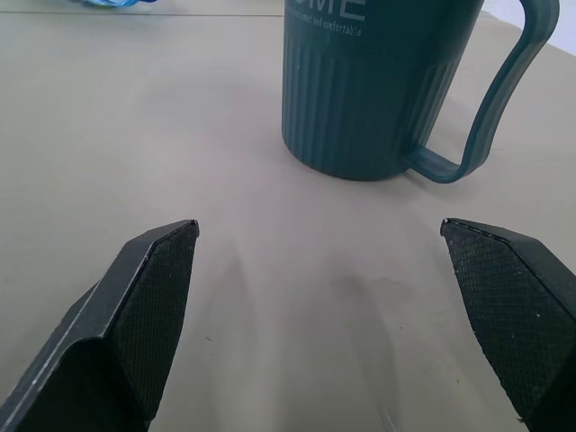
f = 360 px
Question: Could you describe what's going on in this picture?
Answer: A dark teal cup with a handle stands on a pale, slightly shiny surface, with its top cut off by the edge of the photo. Two black gripper fingers reach in from the lower left and right corners, with nothing held between them. A bit of something blue shows at the top left.

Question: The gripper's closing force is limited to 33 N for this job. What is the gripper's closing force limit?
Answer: 33 N

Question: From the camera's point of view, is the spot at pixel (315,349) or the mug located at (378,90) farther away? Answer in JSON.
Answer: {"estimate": "mug located at (378,90)"}

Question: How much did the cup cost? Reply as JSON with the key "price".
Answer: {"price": "can't tell from the photo"}

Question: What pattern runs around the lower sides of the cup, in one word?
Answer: Ribbed

